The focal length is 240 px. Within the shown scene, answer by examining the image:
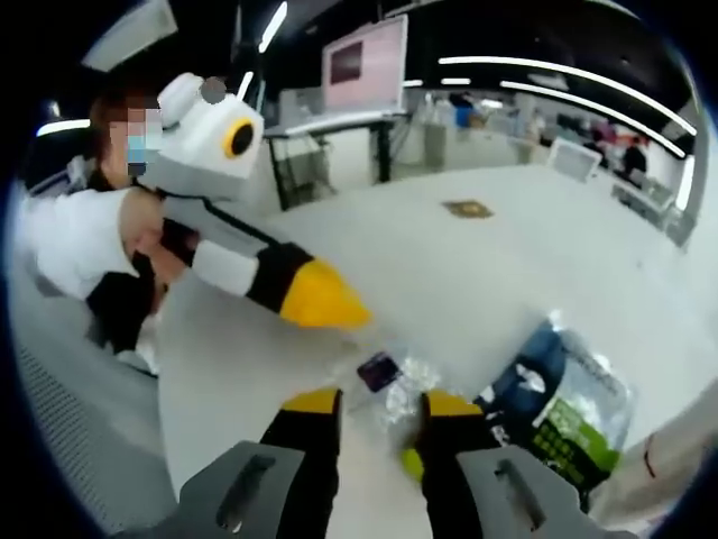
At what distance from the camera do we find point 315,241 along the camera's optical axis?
257 mm

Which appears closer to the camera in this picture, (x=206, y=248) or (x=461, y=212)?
(x=206, y=248)

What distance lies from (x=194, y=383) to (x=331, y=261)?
0.165 meters

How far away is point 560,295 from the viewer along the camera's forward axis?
0.172 m

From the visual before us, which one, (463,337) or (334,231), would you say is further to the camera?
(334,231)

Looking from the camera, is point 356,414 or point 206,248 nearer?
point 206,248

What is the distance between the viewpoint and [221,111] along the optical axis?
0.085m

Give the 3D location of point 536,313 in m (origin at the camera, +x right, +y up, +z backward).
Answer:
(0.133, -0.028, -0.160)

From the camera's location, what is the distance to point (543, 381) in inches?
4.46

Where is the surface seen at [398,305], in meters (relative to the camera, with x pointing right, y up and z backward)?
(0.019, -0.020, -0.178)

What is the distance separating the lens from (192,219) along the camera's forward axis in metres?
0.090

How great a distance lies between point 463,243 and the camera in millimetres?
243

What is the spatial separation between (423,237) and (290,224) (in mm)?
175

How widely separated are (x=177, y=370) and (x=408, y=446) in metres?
0.177

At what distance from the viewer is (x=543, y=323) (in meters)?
0.151

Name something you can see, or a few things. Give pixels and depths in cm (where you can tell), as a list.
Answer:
- white table [471,270]: 20.7 cm
- brown packet [468,209]: 30.9 cm
- crumpled clear sachet [393,382]

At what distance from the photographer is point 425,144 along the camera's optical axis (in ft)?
9.567

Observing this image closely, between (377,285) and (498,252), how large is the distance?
13.8cm
